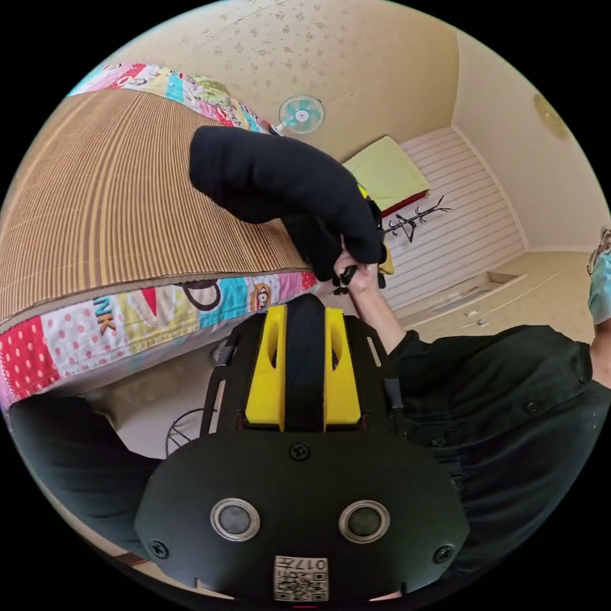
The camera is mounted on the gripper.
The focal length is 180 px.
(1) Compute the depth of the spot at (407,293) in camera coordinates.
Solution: 258 centimeters.
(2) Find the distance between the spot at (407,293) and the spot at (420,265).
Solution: 48 centimeters.
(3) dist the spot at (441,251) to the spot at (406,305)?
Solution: 101 centimeters.
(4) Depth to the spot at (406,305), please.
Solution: 264 centimeters.
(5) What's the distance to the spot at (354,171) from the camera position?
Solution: 202 centimeters.
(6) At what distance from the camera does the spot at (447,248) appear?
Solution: 210 centimeters.
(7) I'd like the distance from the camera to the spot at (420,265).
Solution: 235 centimeters.
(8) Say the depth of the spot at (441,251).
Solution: 216 centimeters.
